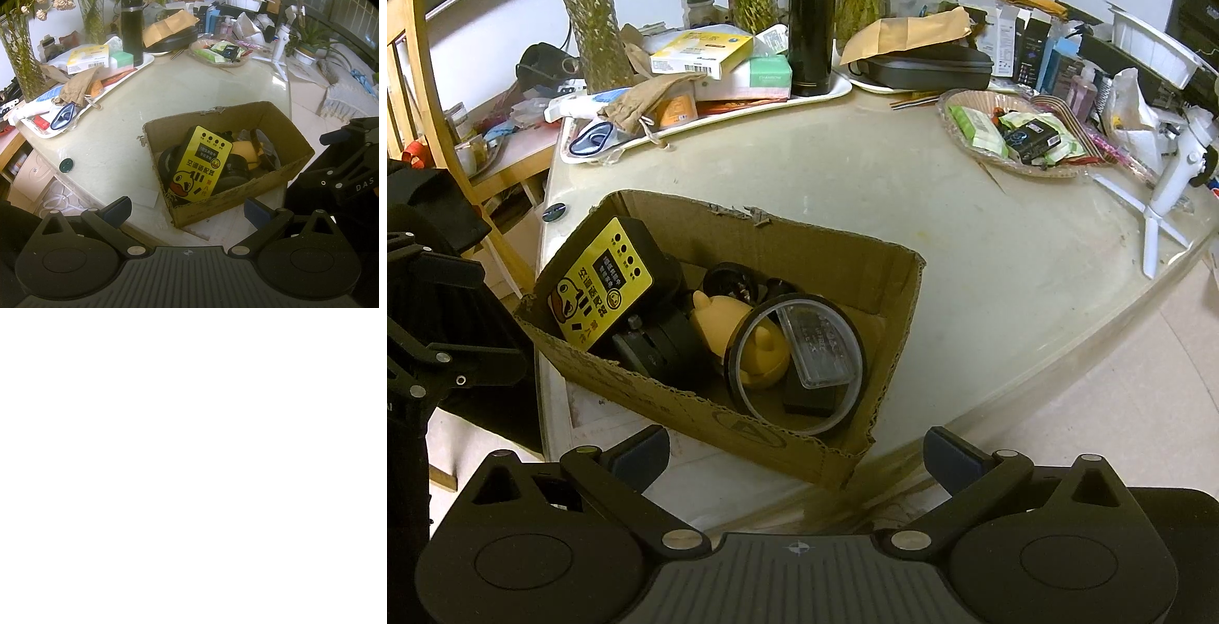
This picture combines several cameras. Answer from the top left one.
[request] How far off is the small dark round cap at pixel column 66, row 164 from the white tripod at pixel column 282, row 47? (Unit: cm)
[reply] roughly 78 centimetres
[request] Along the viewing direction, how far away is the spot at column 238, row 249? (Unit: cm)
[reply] roughly 6 centimetres
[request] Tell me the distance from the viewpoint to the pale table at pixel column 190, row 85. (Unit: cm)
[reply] roughly 44 centimetres
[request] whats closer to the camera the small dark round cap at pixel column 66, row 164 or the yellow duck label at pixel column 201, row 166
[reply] the yellow duck label
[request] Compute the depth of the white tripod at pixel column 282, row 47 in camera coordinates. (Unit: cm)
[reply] roughly 52 centimetres
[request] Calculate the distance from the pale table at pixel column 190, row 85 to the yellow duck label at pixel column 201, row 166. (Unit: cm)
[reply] roughly 31 centimetres
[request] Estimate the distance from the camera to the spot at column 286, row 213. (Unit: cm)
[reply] roughly 9 centimetres
